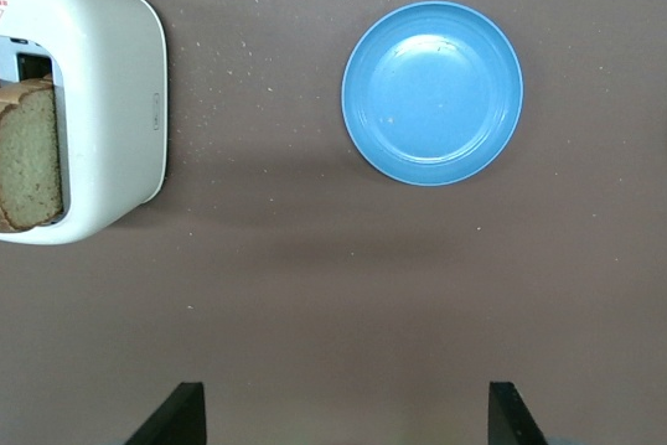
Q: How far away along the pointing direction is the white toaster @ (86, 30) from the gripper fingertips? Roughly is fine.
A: about 9 in
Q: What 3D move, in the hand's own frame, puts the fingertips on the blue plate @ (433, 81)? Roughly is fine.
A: right 3 in, up 7 in and forward 15 in
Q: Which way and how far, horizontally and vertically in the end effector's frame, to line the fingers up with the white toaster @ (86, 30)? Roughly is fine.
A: left 9 in and up 7 in
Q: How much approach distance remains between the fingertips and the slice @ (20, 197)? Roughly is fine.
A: about 8 in
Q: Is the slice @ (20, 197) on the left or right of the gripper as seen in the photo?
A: left
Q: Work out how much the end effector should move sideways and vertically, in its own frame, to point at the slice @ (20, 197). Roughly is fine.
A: left 10 in and up 2 in
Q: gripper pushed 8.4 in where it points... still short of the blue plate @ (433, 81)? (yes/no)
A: yes
